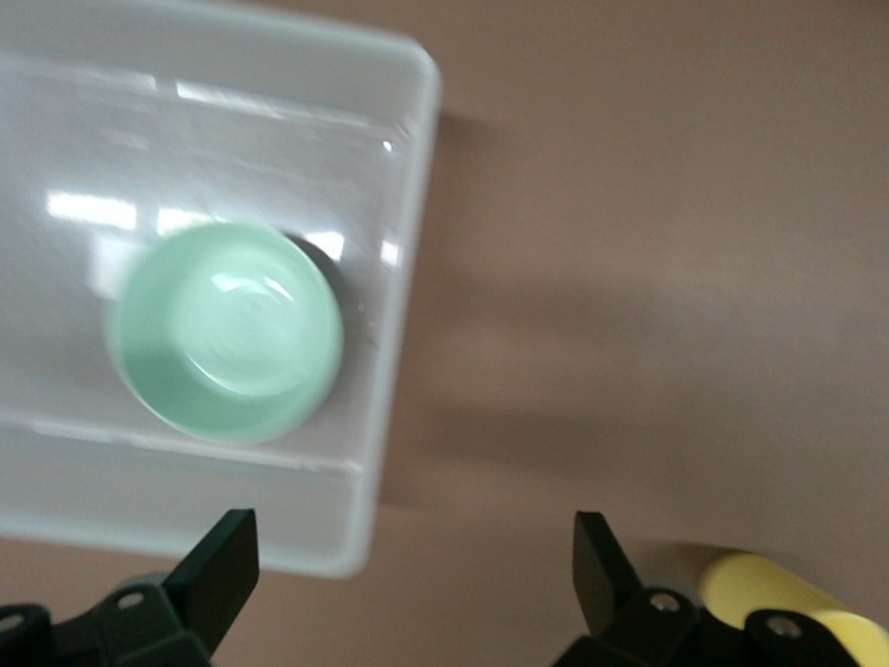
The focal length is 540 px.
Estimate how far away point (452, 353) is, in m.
0.342
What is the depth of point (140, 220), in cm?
31.9
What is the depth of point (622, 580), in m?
0.115
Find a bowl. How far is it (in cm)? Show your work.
Pixel: (225, 331)
Opposite edges: (143, 257), (315, 409)
Size in pixels = sqrt((315 - 143)^2 + (409 - 257)^2) = 230 px
True size ≈ 13.4 cm
Distance = focal length * true size / size in pixels = 540 * 13.4 / 230 = 31.5 cm
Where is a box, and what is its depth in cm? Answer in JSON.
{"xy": [395, 278], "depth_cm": 33.3}
